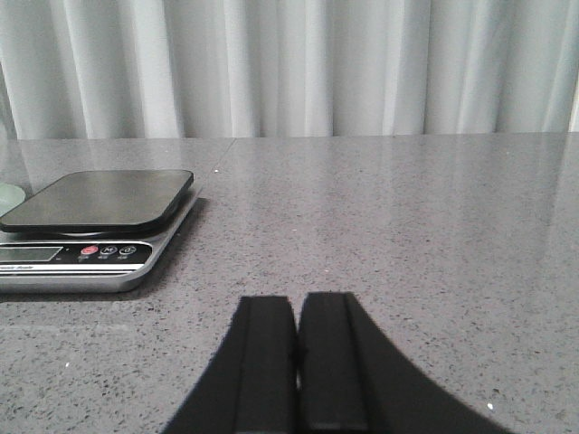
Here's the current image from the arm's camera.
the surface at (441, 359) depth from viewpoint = 253 mm
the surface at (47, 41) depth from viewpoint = 782 mm
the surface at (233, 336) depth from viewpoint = 87 mm
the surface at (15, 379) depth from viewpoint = 248 mm
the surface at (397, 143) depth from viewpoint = 725 mm
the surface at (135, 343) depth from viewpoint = 274 mm
